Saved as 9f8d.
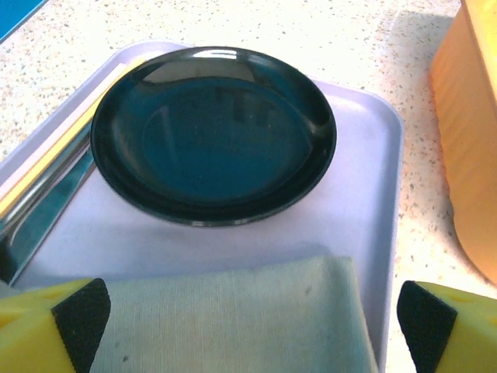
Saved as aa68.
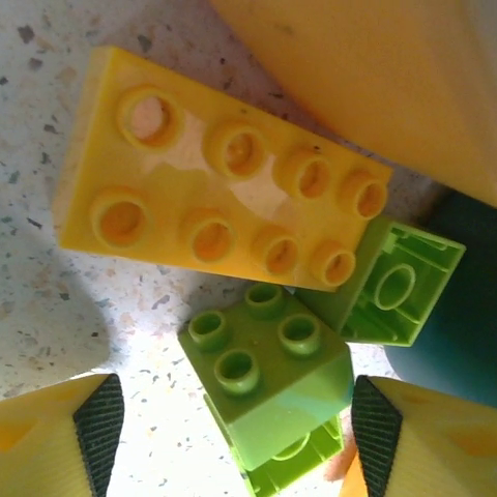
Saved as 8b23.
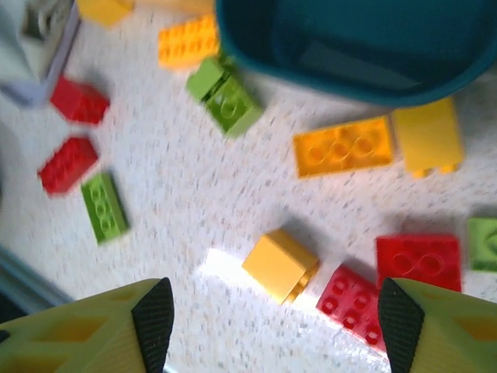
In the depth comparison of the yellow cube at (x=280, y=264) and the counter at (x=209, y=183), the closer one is the yellow cube.
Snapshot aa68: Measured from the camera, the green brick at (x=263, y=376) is 8.6 centimetres away.
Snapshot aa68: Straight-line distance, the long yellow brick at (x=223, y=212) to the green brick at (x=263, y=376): 3.7 centimetres.
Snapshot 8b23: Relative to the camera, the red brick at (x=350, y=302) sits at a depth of 22.0 centimetres.
